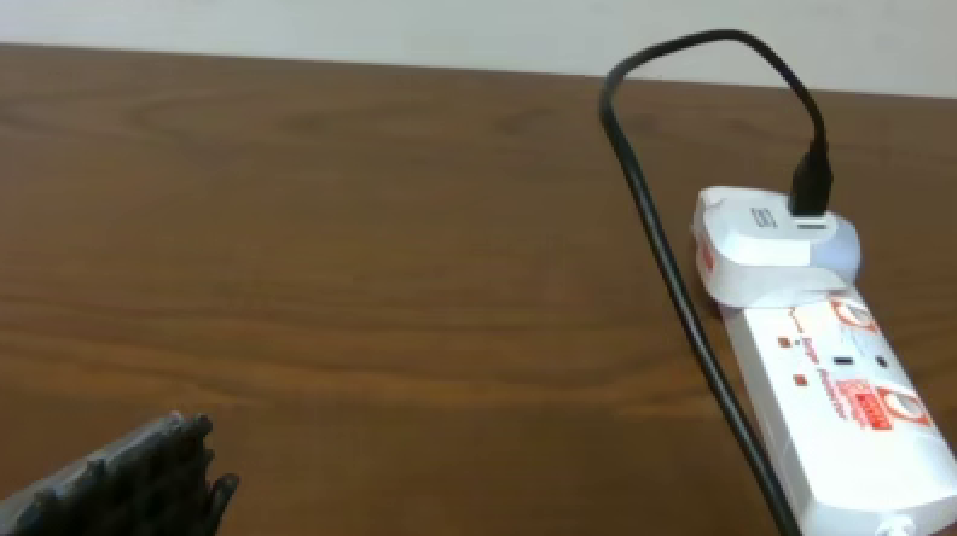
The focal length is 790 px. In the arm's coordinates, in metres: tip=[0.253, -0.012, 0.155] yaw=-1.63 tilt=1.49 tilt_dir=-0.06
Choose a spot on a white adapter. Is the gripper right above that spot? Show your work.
White adapter: pixel (767, 237)
Going straight down, the gripper lands: below the image
Error right in the image ≈ 0.090 m
Error up in the image ≈ 0.229 m
Image right, in the arm's axes = (cos(yaw), sin(yaw)) = (cos(-1.63), sin(-1.63)) = (-0.059, -0.998)
Image up, in the arm's axes = (-sin(yaw), cos(yaw)) = (0.998, -0.059)
Move = error right × image right + error up × image up = 0.090 × (-0.059, -0.998) + 0.229 × (0.998, -0.059) = (0.223, -0.103) m
New position = tip + move = (0.253, -0.012) + (0.223, -0.103) = (0.476, -0.115) m
Distance to move = √(0.223² + (-0.103)²) = 0.246 m
Lined up (within 0.02 m)? 0.246 ≥ 0.02, so no
